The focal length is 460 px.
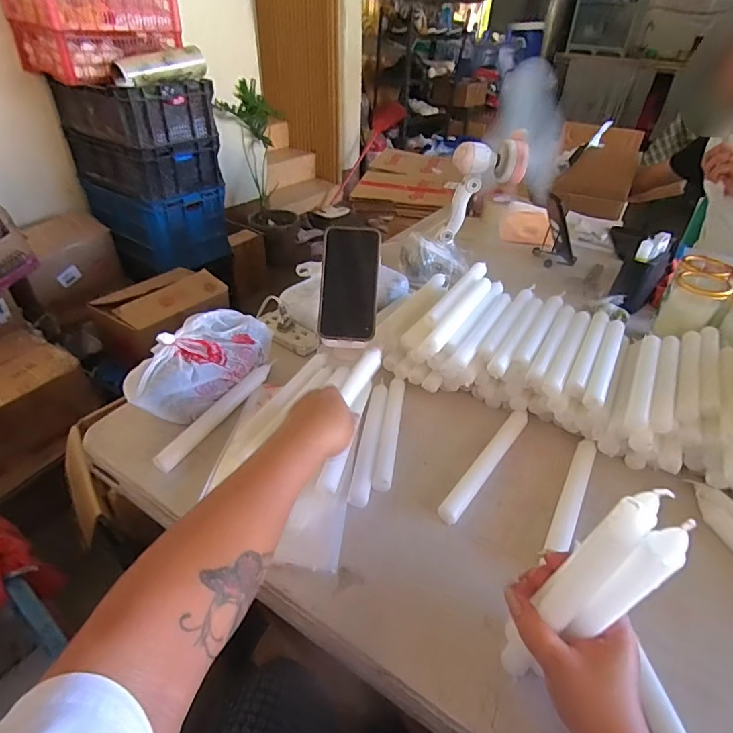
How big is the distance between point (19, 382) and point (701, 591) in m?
1.382

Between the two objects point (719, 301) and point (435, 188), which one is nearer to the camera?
point (719, 301)

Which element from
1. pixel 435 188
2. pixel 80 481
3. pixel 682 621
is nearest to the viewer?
pixel 682 621

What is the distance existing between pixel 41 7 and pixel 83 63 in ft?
0.622

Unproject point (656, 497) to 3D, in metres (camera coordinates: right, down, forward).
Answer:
(0.177, 0.080, 0.280)

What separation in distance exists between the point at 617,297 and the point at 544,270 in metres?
0.217

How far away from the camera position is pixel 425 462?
54.7 cm

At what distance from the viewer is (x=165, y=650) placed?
0.949 ft

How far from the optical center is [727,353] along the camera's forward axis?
61.3 centimetres

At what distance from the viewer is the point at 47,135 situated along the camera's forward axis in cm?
204.0

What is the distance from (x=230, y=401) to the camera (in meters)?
0.603

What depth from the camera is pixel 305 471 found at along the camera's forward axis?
0.412m

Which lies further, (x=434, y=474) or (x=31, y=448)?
(x=31, y=448)

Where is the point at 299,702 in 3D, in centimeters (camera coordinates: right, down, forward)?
(-7.8, 38.8, 52.7)

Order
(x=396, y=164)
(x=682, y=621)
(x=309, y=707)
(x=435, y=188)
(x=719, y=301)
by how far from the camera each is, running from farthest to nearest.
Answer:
(x=396, y=164) > (x=435, y=188) > (x=719, y=301) > (x=309, y=707) > (x=682, y=621)

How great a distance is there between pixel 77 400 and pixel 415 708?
1198 mm

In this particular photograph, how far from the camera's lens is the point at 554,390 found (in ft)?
1.775

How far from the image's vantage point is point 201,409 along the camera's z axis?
1.908 ft

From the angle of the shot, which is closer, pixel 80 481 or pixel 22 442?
pixel 80 481

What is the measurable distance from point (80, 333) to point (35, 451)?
0.758 m

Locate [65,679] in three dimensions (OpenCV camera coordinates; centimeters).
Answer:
(-16.6, 17.3, 25.2)

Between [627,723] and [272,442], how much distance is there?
32.8 centimetres

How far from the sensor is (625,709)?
30.0 cm
